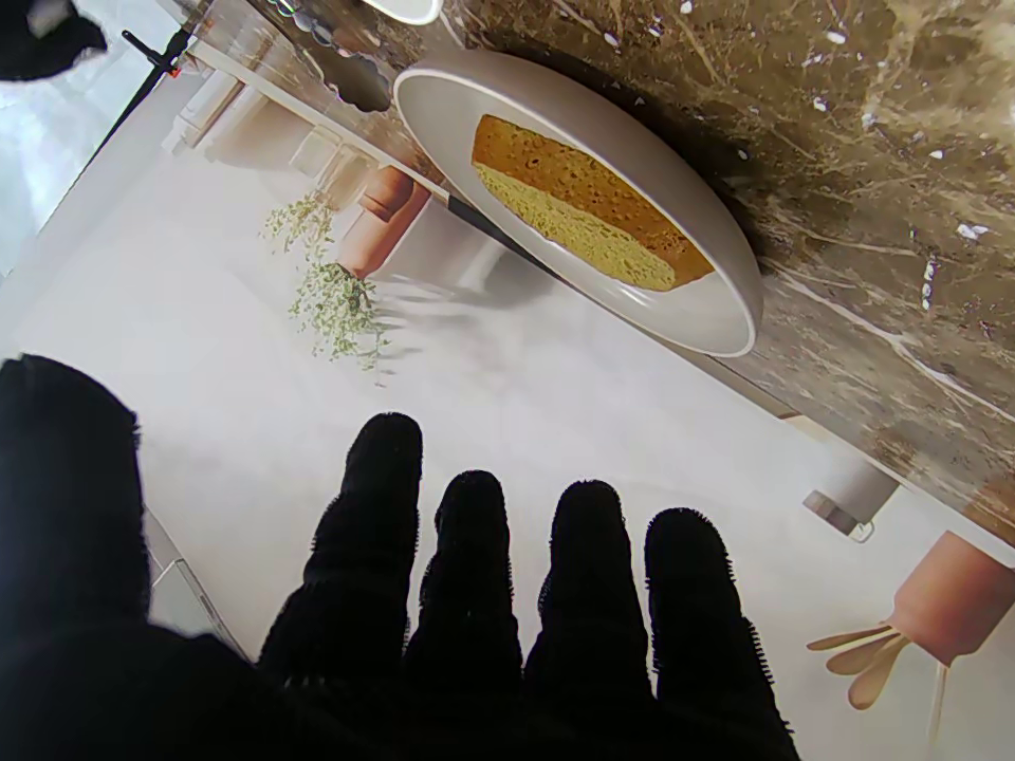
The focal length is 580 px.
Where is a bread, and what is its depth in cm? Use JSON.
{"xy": [555, 186], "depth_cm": 32.1}
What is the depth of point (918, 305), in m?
0.248
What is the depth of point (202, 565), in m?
0.842
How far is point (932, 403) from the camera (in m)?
0.326
